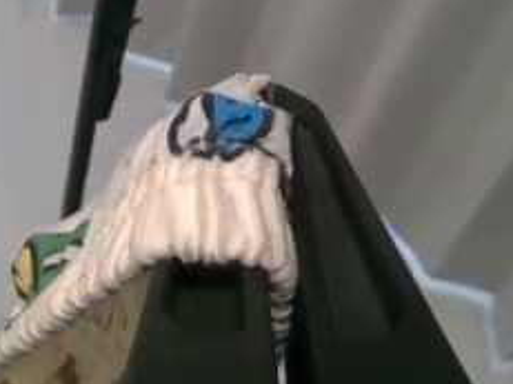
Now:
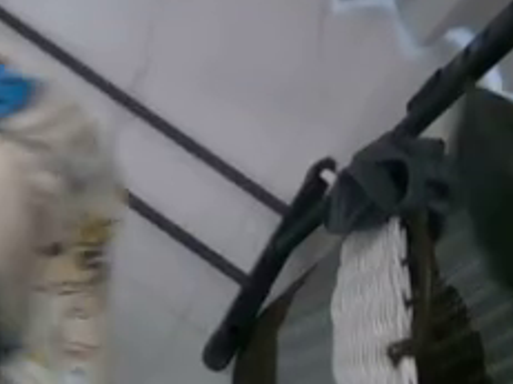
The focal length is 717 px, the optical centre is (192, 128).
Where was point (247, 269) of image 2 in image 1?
out of view
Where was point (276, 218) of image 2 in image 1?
out of view
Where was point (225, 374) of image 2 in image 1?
out of view
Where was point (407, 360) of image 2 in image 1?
out of view
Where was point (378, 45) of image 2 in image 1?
out of view
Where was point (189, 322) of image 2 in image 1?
out of view
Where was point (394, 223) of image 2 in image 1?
out of view
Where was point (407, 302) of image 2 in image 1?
out of view
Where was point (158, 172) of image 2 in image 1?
out of view
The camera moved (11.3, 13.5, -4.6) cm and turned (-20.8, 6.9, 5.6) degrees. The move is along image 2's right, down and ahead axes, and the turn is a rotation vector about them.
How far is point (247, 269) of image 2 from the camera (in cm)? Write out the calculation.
Match in image 1: out of view, so can't triangulate
Depth ≈ 111.3 cm
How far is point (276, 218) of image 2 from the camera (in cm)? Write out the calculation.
Match in image 1: out of view, so can't triangulate
Depth ≈ 116.9 cm
